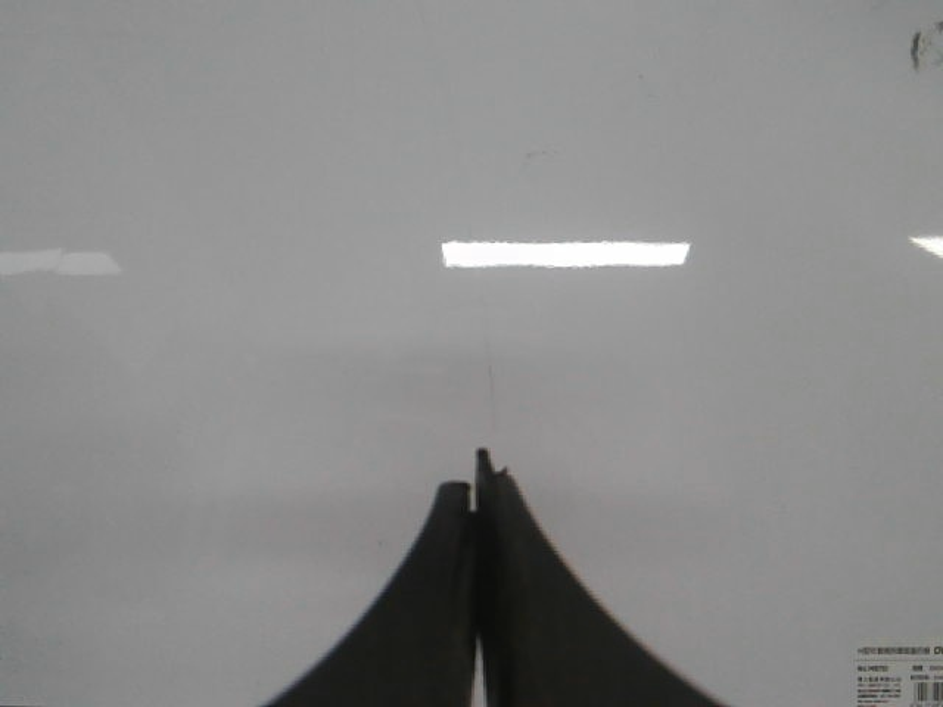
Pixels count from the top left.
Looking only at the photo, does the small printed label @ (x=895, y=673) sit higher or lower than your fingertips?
lower
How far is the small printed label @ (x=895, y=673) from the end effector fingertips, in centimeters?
29 centimeters
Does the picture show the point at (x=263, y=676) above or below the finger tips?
below
